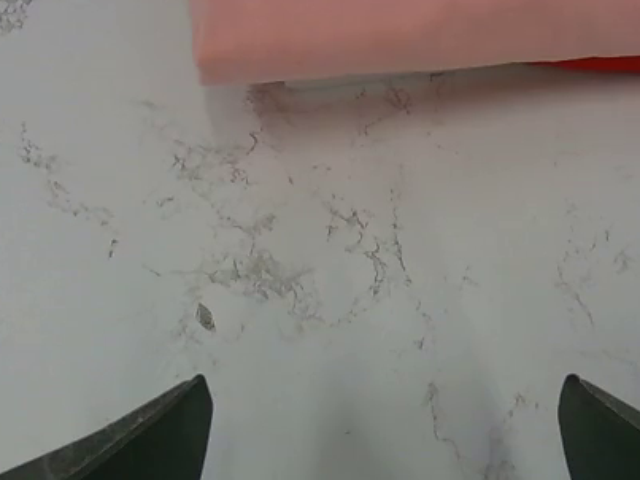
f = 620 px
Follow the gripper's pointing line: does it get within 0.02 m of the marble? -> no
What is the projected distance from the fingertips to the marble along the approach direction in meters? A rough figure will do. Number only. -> 0.10
